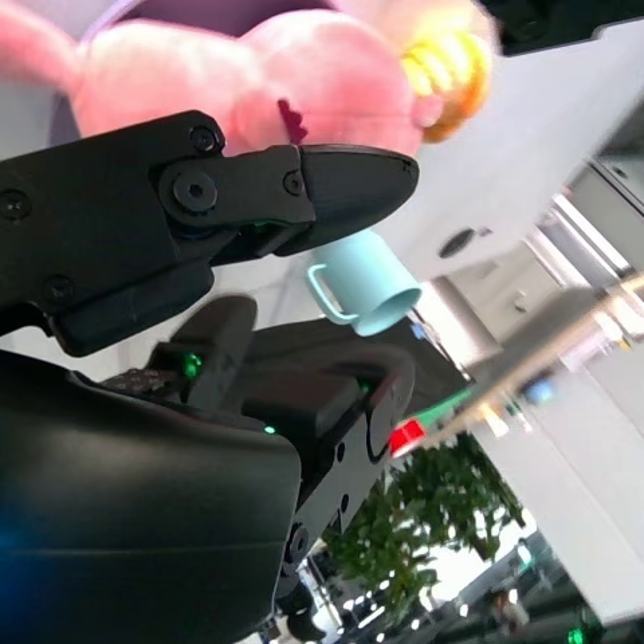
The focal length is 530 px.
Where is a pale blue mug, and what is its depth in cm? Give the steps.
Location: (374, 291)
Edges: (323, 312), (394, 255)
Span in pixels = sqrt((394 - 323)^2 + (312 - 255)^2) = 91 px
Actual span ≈ 8.6 cm
Distance = focal length * actual span / span in pixels = 530 * 8.6 / 91 = 50.1 cm
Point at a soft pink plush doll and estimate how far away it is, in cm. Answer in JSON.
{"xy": [313, 77], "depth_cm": 22.8}
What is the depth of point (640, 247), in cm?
194.3
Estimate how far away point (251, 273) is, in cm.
53.9
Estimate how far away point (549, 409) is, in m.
2.310
